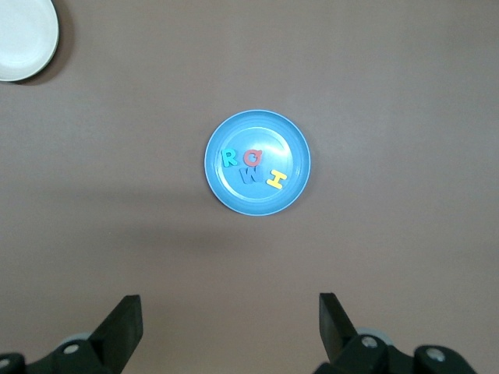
Prompt: In tool terms, how much left/right and up/down until the tool tip points at the blue plate at x=292, y=187? Report lengths in cm.
Response: 9.4 right; 1.4 up

Prompt: How far ahead of your fingertips is the blue plate at x=292, y=187, counting only the way the gripper faces? Report lengths in cm.
Response: 41.5

